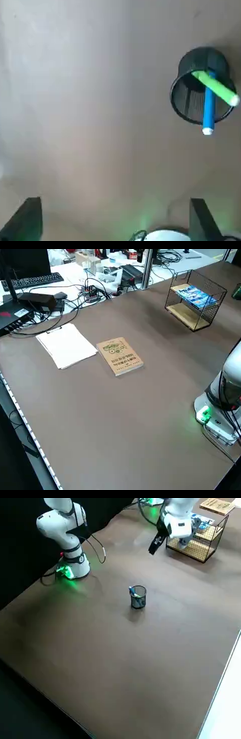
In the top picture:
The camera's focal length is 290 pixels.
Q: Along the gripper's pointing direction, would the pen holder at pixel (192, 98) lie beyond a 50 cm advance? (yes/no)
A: no
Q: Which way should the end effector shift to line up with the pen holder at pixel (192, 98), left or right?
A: My answer: right.
